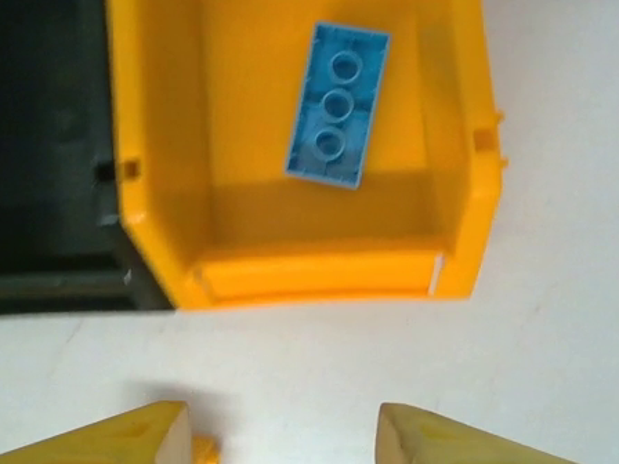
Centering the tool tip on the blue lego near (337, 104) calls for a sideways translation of 23 millimetres to the right.
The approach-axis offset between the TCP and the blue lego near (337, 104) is 158 millimetres.
